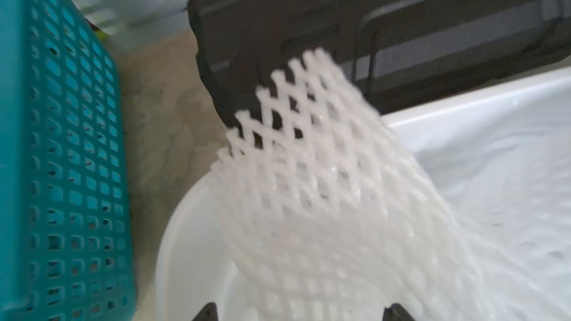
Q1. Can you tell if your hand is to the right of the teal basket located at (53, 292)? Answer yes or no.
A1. yes

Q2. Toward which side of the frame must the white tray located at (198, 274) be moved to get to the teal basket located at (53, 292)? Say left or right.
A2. left

